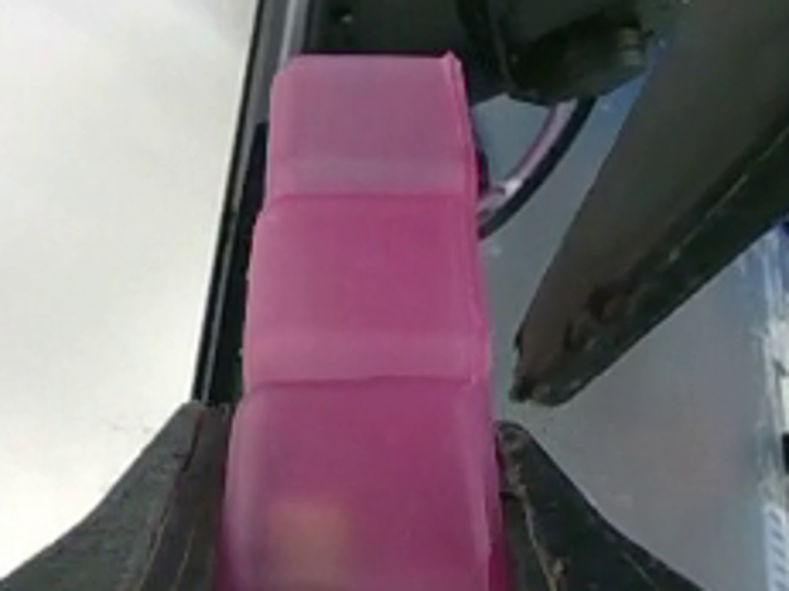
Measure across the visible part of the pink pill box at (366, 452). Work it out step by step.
True size ≈ 2.3 cm
Edges: (230, 452), (493, 452)
Size in pixels = 493 - 230 = 263 px
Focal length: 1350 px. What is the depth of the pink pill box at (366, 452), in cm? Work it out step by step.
Depth = focal length * true size / size in pixels = 1350 * 2.3 / 263 = 11.8 cm
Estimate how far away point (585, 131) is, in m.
0.761
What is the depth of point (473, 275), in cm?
13.1
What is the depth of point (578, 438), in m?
0.639
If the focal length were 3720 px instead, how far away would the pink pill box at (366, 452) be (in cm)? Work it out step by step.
Depth = focal length * true size / size in pixels = 3720 * 2.3 / 263 = 32.5 cm
